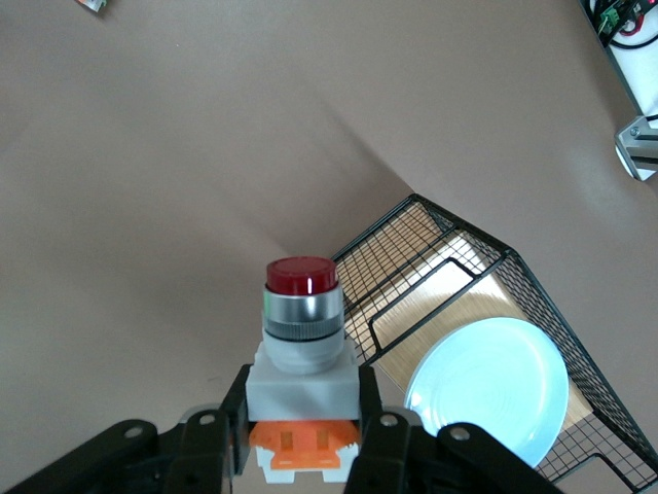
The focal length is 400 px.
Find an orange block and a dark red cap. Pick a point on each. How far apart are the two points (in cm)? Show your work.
Orange block: pixel (300, 443), depth ≈ 13.4 cm
Dark red cap: pixel (291, 275), depth ≈ 12.9 cm
Gap across the image ≈ 5.7 cm
Depth gap = 13.4 - 12.9 = 0.5 cm
Straight-line distance = sqrt(gap across the image^2 + depth gap^2) = sqrt(5.7^2 + 0.5^2) = 5.7 cm
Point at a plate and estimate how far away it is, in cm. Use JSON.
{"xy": [495, 376], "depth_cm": 43.1}
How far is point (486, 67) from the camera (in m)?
0.488
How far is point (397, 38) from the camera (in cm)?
46.9
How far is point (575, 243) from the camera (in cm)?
56.9
